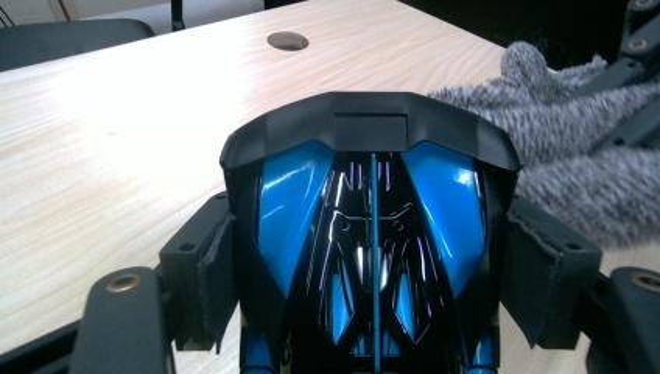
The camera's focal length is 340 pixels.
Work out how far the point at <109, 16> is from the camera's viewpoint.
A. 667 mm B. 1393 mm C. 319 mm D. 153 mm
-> B
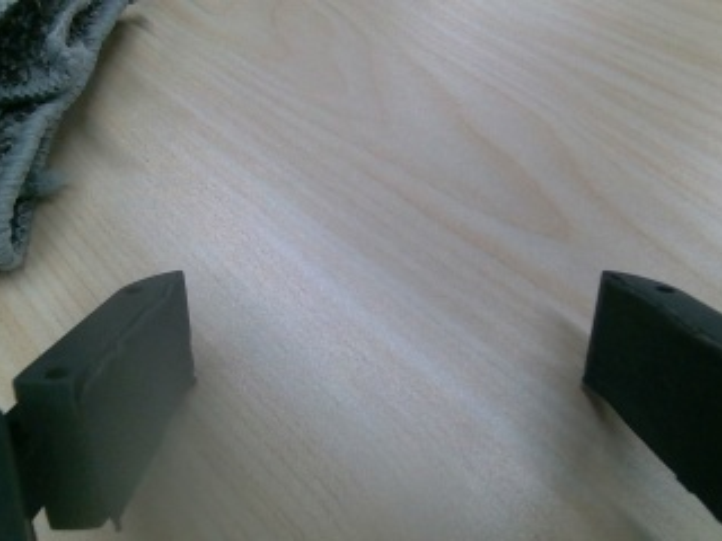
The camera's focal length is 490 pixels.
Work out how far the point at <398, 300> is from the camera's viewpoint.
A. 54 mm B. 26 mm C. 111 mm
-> C
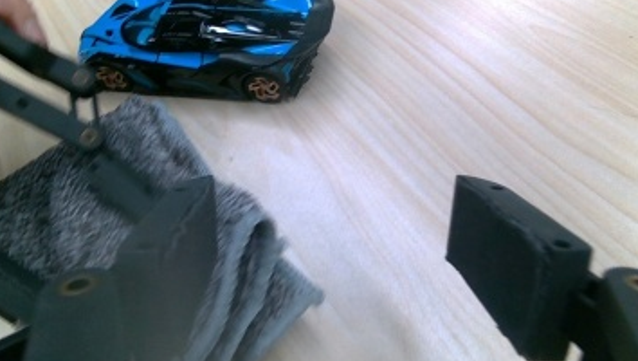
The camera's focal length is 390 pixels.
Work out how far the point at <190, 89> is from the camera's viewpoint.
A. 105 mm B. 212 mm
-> B
